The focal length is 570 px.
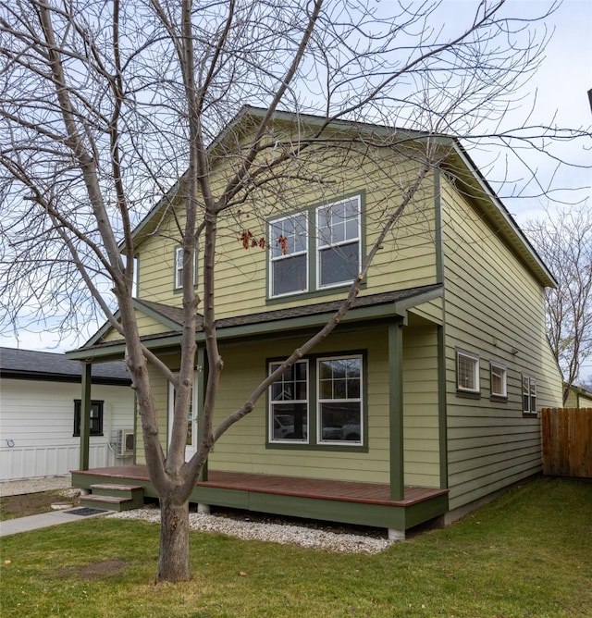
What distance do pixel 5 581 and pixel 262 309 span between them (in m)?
6.07

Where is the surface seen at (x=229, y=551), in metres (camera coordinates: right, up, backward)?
(-0.74, -2.71, -6.38)

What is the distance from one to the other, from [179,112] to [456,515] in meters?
6.84

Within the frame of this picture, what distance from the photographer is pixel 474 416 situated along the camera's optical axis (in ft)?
31.2

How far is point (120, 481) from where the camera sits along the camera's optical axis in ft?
32.6

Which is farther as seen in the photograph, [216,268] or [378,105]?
[216,268]

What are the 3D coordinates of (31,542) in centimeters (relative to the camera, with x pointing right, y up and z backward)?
(-323, -286, -699)

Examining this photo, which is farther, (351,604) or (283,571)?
(283,571)

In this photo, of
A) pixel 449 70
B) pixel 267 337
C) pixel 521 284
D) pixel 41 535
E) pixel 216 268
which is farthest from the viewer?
pixel 521 284

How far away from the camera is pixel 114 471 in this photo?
1085cm

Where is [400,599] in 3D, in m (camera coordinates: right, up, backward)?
(0.88, -2.44, -4.82)

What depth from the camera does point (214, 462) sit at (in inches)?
421

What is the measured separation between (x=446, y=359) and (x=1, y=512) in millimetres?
7365

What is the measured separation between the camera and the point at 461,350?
29.7ft

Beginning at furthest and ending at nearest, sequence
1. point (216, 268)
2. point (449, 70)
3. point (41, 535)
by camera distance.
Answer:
point (216, 268)
point (41, 535)
point (449, 70)

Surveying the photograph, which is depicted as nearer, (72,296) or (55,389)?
(72,296)

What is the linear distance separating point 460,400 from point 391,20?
19.3 feet

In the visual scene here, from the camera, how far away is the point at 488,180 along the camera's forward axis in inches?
182

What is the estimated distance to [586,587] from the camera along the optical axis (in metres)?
5.26

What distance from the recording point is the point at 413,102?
490cm

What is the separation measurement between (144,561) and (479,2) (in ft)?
19.7

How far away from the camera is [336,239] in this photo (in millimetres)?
9555

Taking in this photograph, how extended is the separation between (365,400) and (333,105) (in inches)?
194
